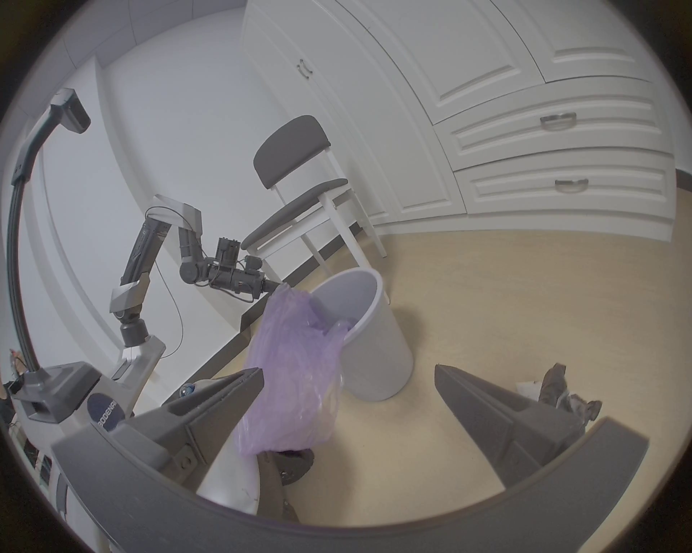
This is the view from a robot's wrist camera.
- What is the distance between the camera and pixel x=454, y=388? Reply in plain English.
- Pixel x=454, y=388 appears at a camera distance of 7.2 cm.
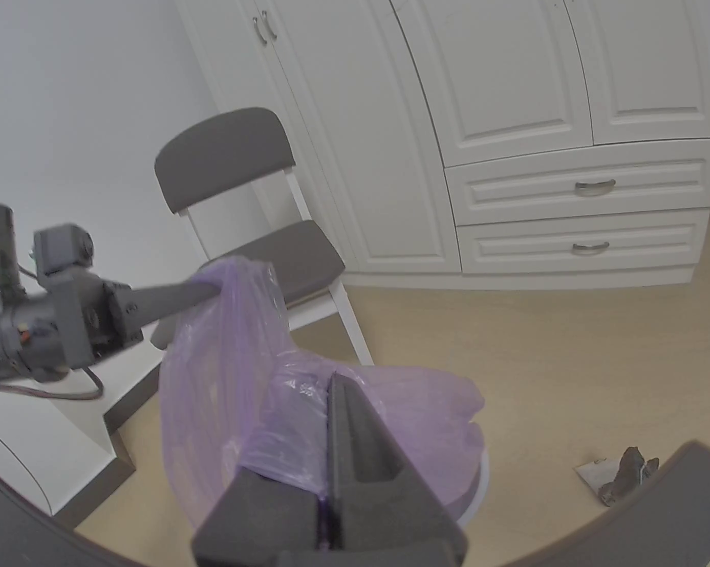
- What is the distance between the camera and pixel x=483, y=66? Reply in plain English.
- Pixel x=483, y=66 appears at a camera distance of 47.2 cm.
